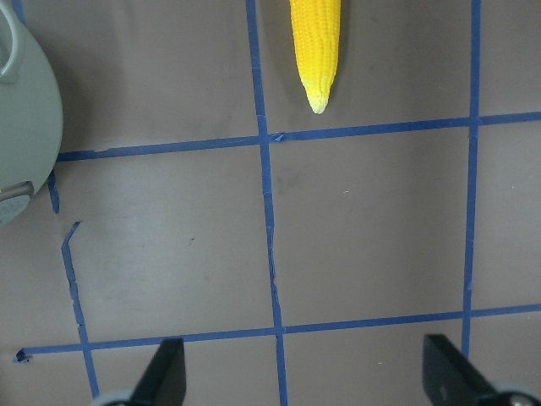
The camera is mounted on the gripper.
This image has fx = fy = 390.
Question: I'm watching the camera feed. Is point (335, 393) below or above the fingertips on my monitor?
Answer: In the photo, point (335, 393) is below the fingertips.

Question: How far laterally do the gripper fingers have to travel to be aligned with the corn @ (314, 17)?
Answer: Around 2.7 centimeters to the right.

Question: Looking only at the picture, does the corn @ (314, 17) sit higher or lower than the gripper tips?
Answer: In the picture, the corn @ (314, 17) appears higher than the gripper tips.

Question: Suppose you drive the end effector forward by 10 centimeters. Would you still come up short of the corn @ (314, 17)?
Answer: yes

